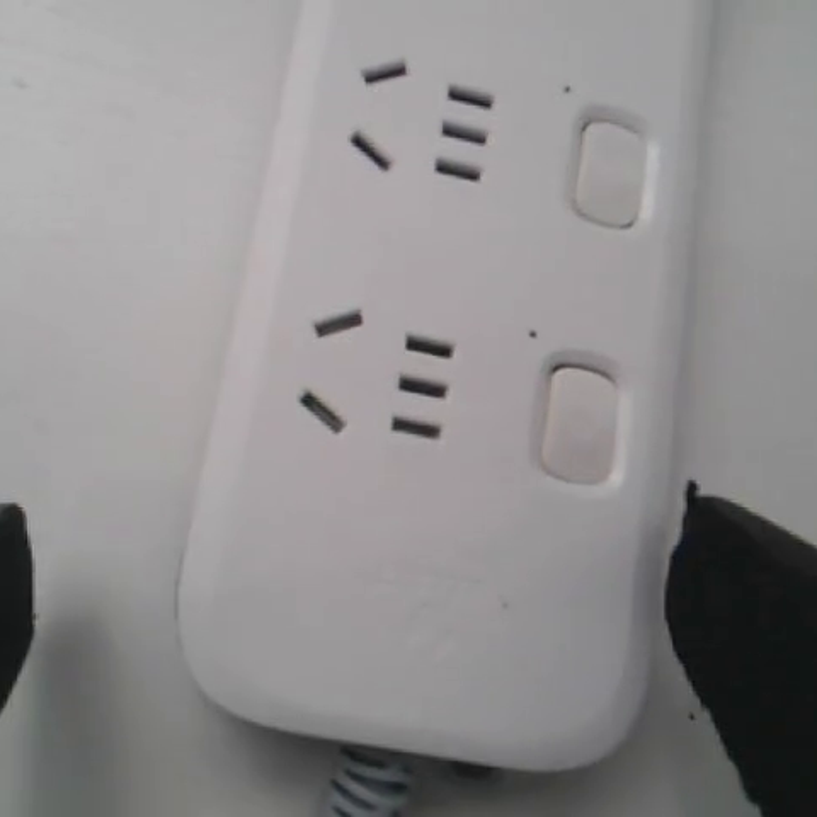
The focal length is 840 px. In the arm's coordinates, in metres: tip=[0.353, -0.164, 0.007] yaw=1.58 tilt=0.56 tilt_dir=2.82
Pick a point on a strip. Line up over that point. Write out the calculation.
Strip: pixel (453, 441)
Where the gripper would land: (359, 594)
Offset right in the picture: about 0.015 m
Offset up in the picture: about 0.022 m
Picture right, in the arm's axes = (cos(yaw), sin(yaw)) = (cos(1.58), sin(1.58)) = (-0.009, 1.000)
Picture up, in the arm's axes = (-sin(yaw), cos(yaw)) = (-1.000, -0.009)
Move = offset right * picture right + offset up * picture up = 0.015 * (-0.009, 1.000) + 0.022 * (-1.000, -0.009) = (-0.022, 0.015) m
New position = tip + move = (0.353, -0.164) + (-0.022, 0.015) = (0.331, -0.149) m
Distance to move = sqrt((-0.022)^2 + 0.015^2) = 0.027 m
Lined up before moving (within 0.02 m)? 0.027 >= 0.02, so no
